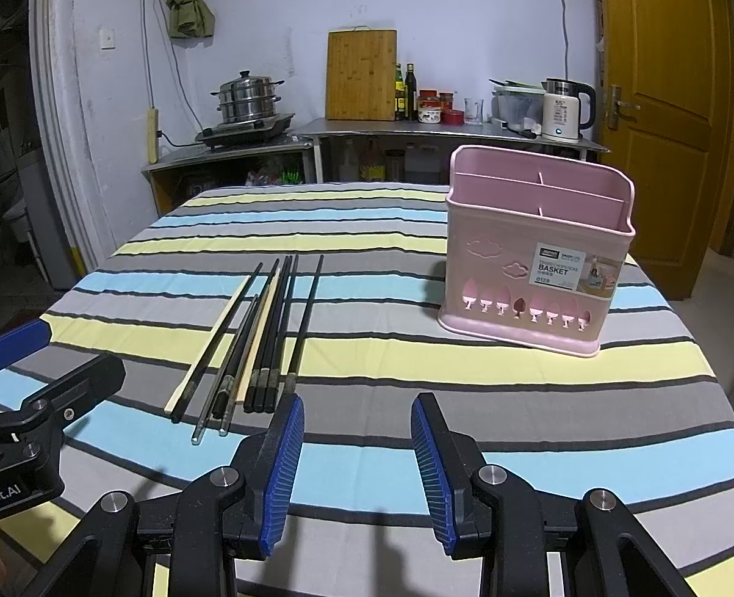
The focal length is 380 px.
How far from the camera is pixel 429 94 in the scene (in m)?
1.447

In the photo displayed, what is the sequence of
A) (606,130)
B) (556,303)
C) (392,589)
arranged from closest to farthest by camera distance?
(392,589), (556,303), (606,130)

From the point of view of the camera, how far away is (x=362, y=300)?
36.4 centimetres

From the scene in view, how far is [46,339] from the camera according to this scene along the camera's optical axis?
0.185 meters

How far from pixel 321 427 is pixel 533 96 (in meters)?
1.494

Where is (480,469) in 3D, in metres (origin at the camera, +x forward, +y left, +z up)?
(0.078, -0.027, -0.040)

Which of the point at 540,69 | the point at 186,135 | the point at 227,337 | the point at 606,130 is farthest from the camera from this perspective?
the point at 186,135

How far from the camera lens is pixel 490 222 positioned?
0.786 feet

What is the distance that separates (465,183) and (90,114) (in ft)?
4.549

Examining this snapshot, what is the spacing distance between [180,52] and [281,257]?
168.1 centimetres

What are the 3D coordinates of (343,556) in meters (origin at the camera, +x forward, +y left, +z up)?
(0.162, 0.011, -0.134)

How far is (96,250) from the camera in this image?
1.181 metres

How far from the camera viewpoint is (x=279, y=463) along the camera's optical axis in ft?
0.280

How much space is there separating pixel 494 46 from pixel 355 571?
181.3 cm

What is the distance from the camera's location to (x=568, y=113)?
3.464 feet

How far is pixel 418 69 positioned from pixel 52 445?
68.60 inches

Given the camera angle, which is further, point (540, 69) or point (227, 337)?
point (540, 69)

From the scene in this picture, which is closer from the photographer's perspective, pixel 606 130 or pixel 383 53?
pixel 606 130

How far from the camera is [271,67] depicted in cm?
148.2

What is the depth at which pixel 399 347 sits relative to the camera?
304mm

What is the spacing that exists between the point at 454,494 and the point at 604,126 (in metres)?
1.563

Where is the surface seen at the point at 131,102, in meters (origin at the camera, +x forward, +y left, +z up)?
(1.129, 0.927, 0.794)

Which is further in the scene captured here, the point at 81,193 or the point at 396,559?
the point at 81,193
